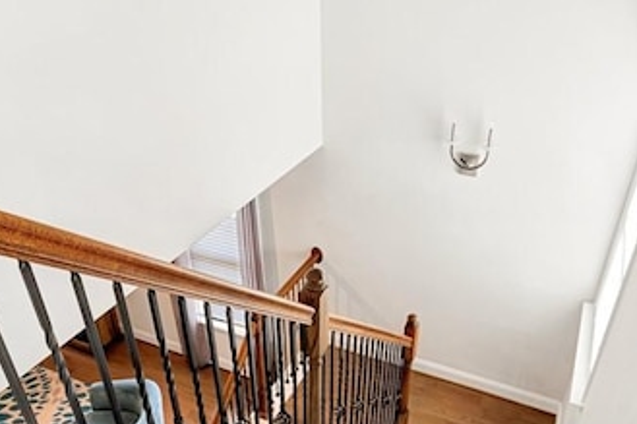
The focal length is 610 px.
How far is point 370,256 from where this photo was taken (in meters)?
4.68

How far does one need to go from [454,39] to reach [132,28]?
195 cm

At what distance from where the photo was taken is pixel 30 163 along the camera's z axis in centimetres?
208

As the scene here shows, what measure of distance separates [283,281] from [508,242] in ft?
6.41

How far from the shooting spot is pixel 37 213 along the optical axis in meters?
2.13

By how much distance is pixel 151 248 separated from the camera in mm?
2785

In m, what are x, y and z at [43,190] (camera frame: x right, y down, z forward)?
(-0.94, -0.07, 2.15)

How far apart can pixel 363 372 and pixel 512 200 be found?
1.57 m

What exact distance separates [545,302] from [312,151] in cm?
191

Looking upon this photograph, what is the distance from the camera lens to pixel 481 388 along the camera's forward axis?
4.74 metres

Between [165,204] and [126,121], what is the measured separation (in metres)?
0.46

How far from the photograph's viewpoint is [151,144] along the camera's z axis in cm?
263

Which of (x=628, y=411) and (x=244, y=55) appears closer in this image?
(x=628, y=411)

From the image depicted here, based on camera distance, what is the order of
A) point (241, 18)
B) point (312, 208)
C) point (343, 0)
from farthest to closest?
point (312, 208) → point (343, 0) → point (241, 18)

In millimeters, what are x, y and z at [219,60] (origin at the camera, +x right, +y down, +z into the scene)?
(-466, -705, 3001)

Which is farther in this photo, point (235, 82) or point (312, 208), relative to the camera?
point (312, 208)

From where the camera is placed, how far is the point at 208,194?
310 cm

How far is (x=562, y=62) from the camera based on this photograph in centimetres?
344

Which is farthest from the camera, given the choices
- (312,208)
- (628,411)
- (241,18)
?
(312,208)

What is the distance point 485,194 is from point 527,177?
30cm

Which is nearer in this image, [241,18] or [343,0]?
[241,18]

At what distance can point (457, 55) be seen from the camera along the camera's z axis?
3.68 metres

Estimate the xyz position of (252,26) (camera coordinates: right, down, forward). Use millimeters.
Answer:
(-333, -936, 3244)
